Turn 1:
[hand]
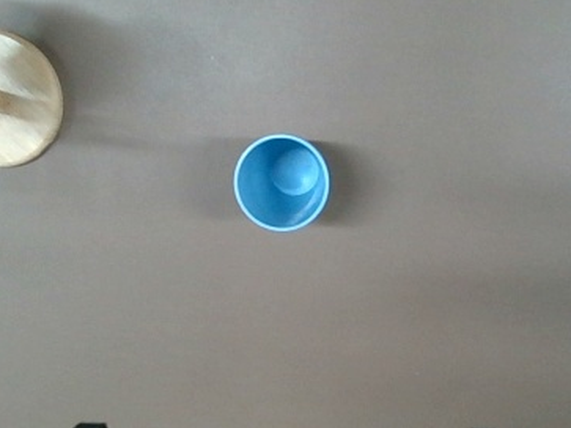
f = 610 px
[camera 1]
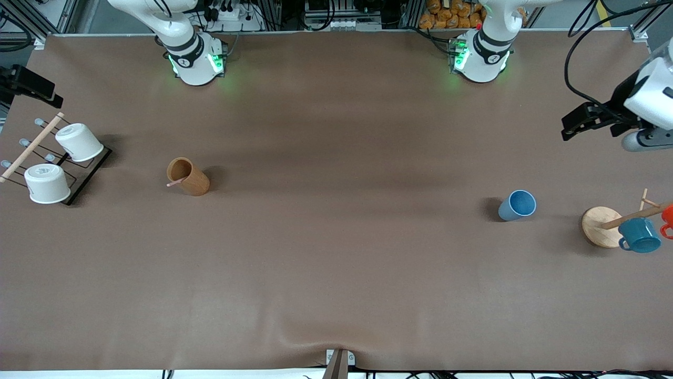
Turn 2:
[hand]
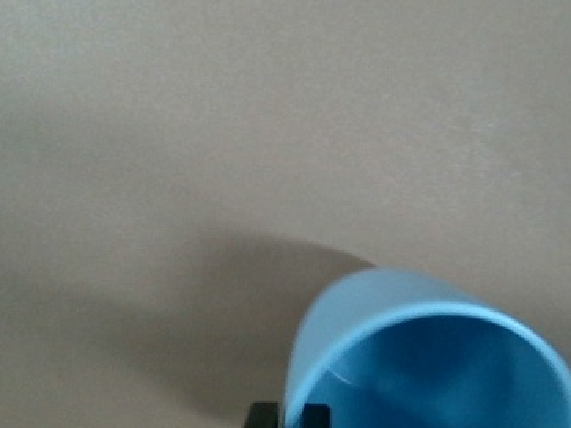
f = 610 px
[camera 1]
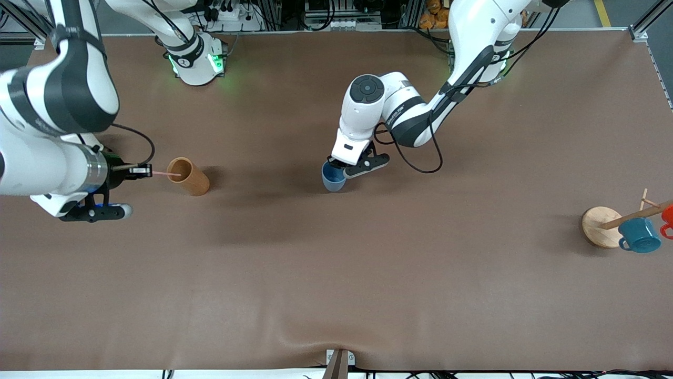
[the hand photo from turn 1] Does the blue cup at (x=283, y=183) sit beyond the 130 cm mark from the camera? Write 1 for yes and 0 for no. 0
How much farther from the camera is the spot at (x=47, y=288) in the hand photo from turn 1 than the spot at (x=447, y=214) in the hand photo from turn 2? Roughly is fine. 40 cm
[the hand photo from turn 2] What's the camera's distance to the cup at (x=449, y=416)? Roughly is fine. ~21 cm
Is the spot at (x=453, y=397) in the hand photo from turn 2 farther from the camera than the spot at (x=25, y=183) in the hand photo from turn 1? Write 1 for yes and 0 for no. 0
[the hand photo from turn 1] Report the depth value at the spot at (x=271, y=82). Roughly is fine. ~60 cm
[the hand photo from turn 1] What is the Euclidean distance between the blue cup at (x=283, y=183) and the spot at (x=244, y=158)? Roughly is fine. ~11 cm
